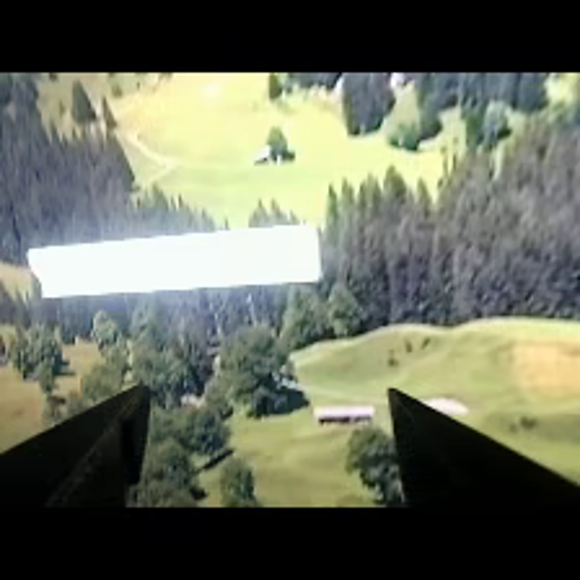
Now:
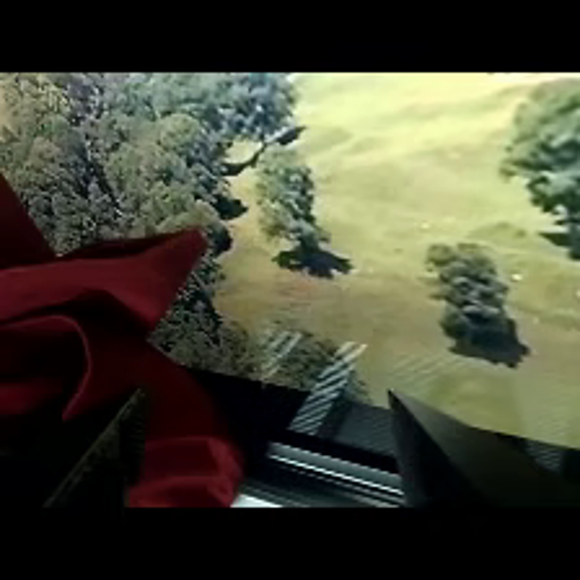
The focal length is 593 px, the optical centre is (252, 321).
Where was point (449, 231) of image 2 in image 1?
[333, 496]
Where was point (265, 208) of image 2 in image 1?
[225, 487]
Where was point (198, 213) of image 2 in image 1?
[181, 492]
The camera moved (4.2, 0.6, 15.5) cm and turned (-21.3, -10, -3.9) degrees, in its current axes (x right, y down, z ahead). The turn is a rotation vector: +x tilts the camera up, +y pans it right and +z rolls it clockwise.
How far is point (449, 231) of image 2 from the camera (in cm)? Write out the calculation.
Same point in image 1: (333, 496)
Lens distortion: small
Without the rotation = (333, 496) rotated by (21.3, 10, 3.9) degrees = (433, 281)
Disparity in y = 281 - 231 = 50 px
Pixels from centre = 281 - 321 = -40 px
Depth = (focal length * move down - pixels from centre * move ahead) / disparity = (593 * 0.6 - (-40) * 15.5) / 50 = (355.8 - (-620)) / 50 = 975.8 / 50 = 19.5 cm
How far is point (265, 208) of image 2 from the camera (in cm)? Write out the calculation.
Same point in image 1: (225, 487)
Lens distortion: small
Without the rotation = (225, 487) rotated by (21.3, 10, 3.9) degrees = (326, 264)
Disparity in x = 326 - 265 = 61 px
Pixels from centre = 326 - 252 = 74 px
Depth = (focal length * move right - pixels from centre * move ahead) / disparity = (593 * 4.2 - 74 * 15.5) / 61 = (2490.6 - 1147) / 61 = 1343.6 / 61 = 22.0 cm
